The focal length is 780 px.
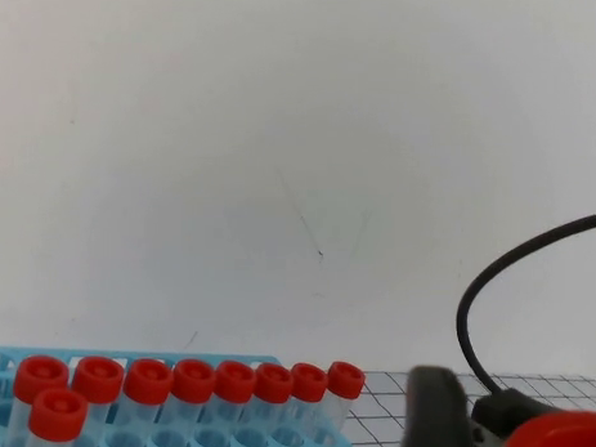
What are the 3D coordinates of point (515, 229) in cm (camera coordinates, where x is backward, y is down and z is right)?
(-88.7, 0.7, 24.9)

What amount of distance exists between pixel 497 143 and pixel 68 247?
0.439 meters

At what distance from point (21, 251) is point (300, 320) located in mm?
288

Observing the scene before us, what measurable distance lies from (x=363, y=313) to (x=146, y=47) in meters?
0.379

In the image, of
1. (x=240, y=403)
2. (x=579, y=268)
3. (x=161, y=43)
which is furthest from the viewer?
(x=579, y=268)

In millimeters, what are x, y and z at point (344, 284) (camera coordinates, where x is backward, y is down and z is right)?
(-802, 62, 48)

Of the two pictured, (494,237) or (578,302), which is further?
(578,302)

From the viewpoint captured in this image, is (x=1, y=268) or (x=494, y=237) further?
(x=494, y=237)

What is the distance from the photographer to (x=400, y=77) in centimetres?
71.6

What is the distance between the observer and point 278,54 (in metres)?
0.648

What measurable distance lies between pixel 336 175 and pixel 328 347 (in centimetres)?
20.5

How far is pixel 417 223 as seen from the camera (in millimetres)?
809

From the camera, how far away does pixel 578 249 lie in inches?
37.80

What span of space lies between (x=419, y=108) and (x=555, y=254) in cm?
31.8

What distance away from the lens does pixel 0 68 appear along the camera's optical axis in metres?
0.558

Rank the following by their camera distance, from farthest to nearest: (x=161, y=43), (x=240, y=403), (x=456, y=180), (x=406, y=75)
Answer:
1. (x=456, y=180)
2. (x=406, y=75)
3. (x=161, y=43)
4. (x=240, y=403)

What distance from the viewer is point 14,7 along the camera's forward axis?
1.781 ft

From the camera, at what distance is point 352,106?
0.705m

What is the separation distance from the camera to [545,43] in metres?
0.775

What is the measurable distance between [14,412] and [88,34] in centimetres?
26.7

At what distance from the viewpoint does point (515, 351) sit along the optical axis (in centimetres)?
100.1

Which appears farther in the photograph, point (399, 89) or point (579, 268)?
point (579, 268)

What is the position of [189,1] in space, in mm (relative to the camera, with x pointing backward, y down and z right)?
(-594, -166, -81)
